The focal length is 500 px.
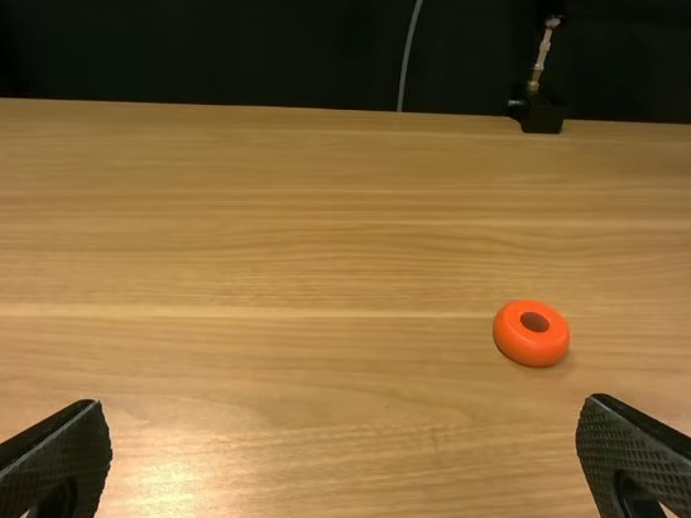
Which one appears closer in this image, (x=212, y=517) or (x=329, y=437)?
(x=212, y=517)

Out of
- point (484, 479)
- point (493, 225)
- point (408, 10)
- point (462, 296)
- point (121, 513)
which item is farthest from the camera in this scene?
point (408, 10)

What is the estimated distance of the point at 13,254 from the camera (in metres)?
0.336

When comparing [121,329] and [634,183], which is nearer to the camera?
[121,329]

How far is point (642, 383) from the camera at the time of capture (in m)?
0.286

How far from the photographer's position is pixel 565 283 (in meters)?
0.354

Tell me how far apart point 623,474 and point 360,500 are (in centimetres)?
17.1

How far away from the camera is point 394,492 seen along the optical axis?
224 mm

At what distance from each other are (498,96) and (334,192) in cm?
37.2

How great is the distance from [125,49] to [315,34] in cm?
24.1

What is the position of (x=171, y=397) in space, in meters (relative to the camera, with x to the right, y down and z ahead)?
(-0.090, 0.072, 0.255)

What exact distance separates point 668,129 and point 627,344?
1.413ft

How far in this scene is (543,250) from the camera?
1.261 ft

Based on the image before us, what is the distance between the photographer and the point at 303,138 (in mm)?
518

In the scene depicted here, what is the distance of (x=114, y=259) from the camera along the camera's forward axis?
13.36 inches

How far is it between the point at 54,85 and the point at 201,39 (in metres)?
0.206

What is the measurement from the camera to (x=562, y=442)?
25.1 cm

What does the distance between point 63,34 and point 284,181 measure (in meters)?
0.393

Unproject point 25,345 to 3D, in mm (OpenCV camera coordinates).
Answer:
(-180, 49, 274)

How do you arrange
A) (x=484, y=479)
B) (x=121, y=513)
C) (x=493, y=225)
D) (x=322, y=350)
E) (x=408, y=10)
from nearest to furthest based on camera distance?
(x=121, y=513)
(x=484, y=479)
(x=322, y=350)
(x=493, y=225)
(x=408, y=10)

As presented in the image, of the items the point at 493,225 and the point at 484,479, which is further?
the point at 493,225

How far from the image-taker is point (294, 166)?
469 mm

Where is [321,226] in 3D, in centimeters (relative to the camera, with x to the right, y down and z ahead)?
(-1.9, -2.6, 38.9)
